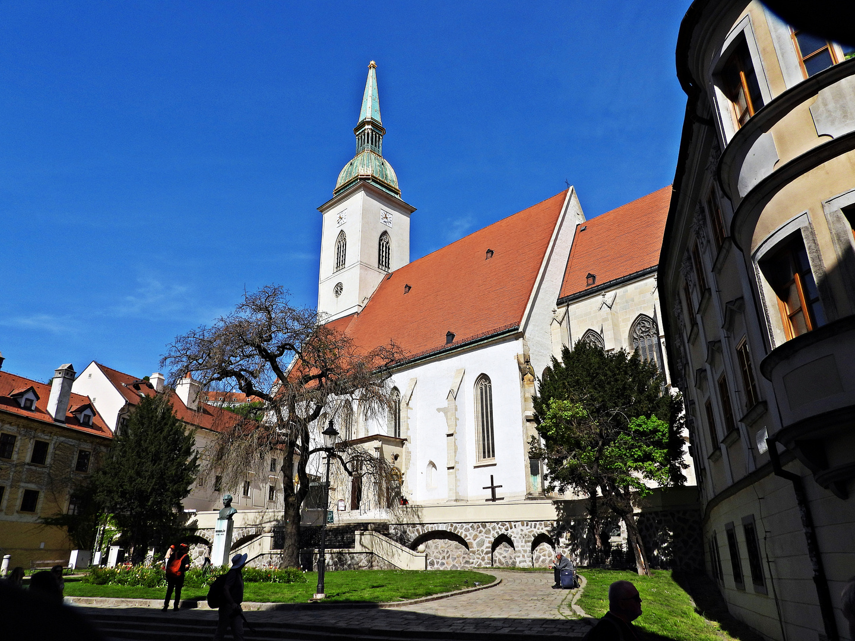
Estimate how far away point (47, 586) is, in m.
5.469
